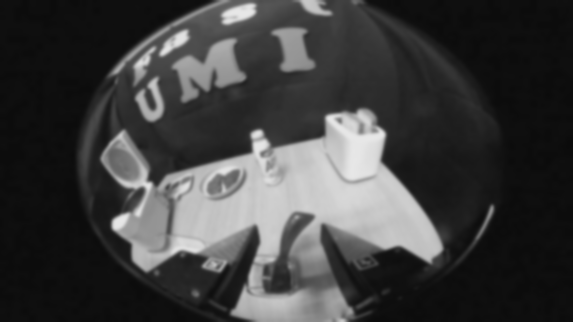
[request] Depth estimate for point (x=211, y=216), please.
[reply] About 15 in
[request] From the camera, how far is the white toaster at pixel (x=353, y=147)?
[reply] About 12 in
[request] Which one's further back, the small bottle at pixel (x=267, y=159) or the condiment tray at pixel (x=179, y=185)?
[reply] The condiment tray
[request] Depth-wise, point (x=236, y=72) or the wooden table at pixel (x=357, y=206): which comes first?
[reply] The wooden table at pixel (x=357, y=206)
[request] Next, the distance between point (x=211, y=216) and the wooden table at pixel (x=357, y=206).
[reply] About 17 in
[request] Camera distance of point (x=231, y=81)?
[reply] About 19 in
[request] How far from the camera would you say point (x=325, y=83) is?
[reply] About 21 in
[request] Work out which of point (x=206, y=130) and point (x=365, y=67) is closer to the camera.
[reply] Point (x=365, y=67)
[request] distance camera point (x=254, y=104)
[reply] About 23 in
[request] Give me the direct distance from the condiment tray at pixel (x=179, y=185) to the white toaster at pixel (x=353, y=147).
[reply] About 29 in
